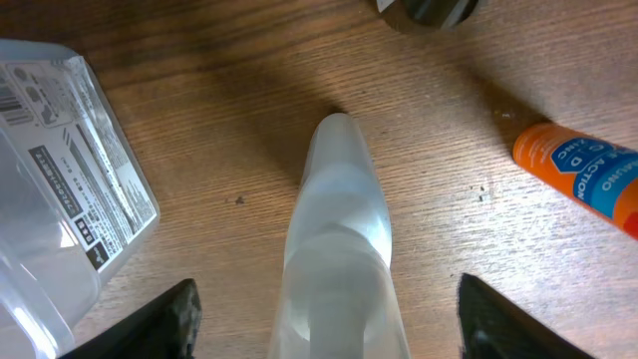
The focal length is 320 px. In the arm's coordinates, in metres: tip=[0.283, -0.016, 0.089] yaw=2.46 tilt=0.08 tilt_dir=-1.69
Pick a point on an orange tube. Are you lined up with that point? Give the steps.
Orange tube: pixel (585, 166)
Spot straight below the gripper: (324, 179)
Error right in the image ≈ 0.102 m
Error up in the image ≈ 0.028 m
Image right, in the arm's axes = (cos(yaw), sin(yaw)) = (cos(2.46), sin(2.46)) = (-0.777, 0.630)
Image up, in the arm's axes = (-sin(yaw), cos(yaw)) = (-0.630, -0.777)
Move = error right * image right + error up * image up = 0.102 * (-0.777, 0.630) + 0.028 * (-0.630, -0.777) = (-0.097, 0.043) m
New position = tip + move = (0.283, -0.016) + (-0.097, 0.043) = (0.186, 0.027) m
Distance to move = sqrt((-0.097)^2 + 0.043^2) = 0.106 m
Lined up (within 0.02 m)? 0.106 >= 0.02, so no
